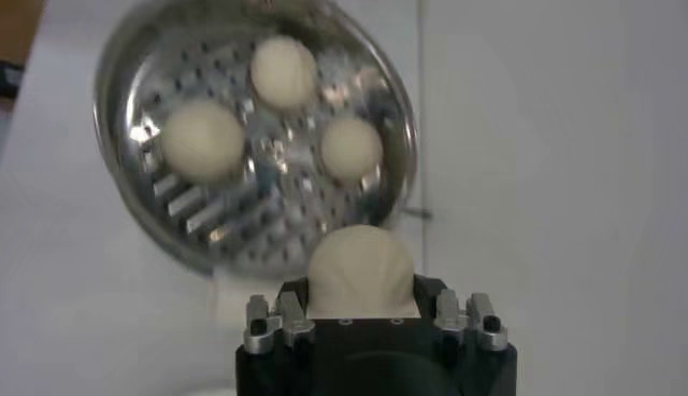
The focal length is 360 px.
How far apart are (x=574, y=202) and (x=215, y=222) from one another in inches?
15.74

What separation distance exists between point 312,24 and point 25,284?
438mm

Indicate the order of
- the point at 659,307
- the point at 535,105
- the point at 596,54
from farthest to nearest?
the point at 535,105 > the point at 596,54 > the point at 659,307

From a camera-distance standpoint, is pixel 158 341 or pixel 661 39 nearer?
pixel 661 39

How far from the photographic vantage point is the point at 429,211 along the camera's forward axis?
25.11 inches

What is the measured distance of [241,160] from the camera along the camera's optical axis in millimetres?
371

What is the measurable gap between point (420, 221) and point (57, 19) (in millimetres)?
609

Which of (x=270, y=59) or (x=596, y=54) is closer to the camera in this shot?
(x=270, y=59)

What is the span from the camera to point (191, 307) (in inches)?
18.00

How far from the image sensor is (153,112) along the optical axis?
13.74 inches

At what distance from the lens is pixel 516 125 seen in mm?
496

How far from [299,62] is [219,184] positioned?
15.1cm

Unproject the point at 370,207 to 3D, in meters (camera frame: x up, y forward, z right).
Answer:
(-0.003, 0.419, 0.028)

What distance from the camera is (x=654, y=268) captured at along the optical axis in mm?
332

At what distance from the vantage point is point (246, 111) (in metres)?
0.390

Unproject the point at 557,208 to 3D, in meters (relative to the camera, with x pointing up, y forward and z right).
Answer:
(-0.004, 0.425, 0.255)

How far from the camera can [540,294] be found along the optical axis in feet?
1.399

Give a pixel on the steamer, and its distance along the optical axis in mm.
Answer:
(171, 203), 340 mm
